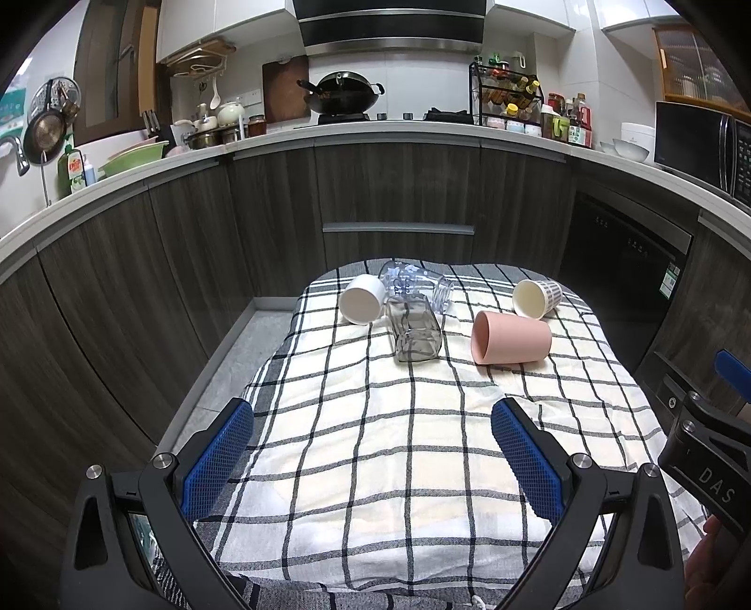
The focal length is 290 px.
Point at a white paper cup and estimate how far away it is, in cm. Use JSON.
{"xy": [361, 301], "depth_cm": 45.4}
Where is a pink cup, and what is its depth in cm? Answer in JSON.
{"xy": [501, 337], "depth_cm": 35.3}
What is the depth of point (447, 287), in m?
0.481
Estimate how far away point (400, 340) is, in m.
0.382
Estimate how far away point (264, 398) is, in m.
0.354
